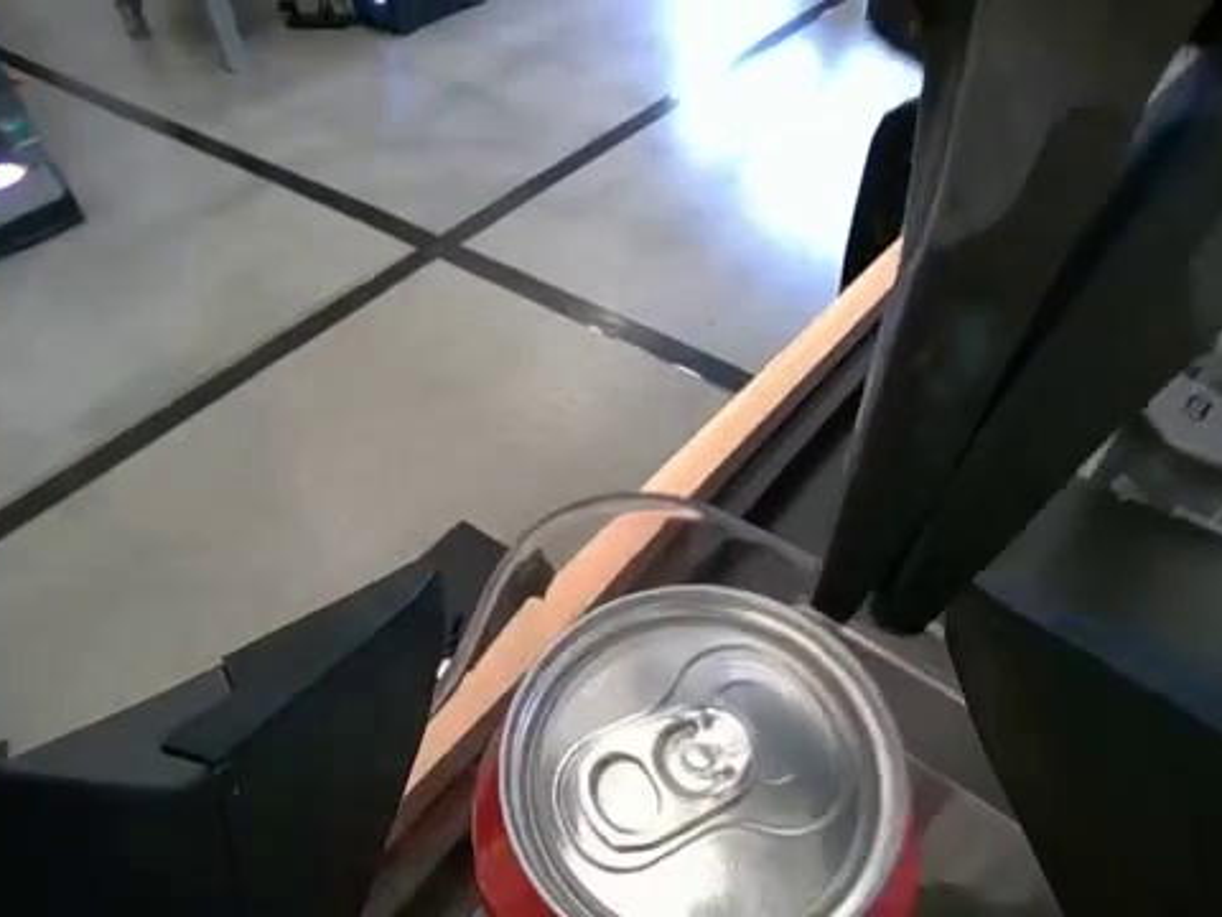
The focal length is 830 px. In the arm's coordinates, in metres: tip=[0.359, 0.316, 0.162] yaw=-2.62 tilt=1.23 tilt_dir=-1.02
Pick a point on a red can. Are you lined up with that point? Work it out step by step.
Red can: pixel (696, 767)
Spot straight below the gripper: (703, 676)
Error right in the picture ≈ -0.002 m
Error up in the picture ≈ -0.014 m
Picture right, in the arm's axes = (cos(yaw), sin(yaw)) = (cos(-2.62), sin(-2.62)) = (-0.867, -0.498)
Picture up, in the arm's axes = (-sin(yaw), cos(yaw)) = (0.498, -0.867)
Move = error right × picture right + error up × picture up = -0.002 × (-0.867, -0.498) + (-0.014) × (0.498, -0.867) = (-0.005, 0.013) m
Goal = tip + move = (0.359, 0.316) + (-0.005, 0.013) = (0.354, 0.329) m
Length of the move = √((-0.005)² + 0.013²) = 0.014 m
Lined up (within 0.02 m)? 0.014 < 0.02, so yes
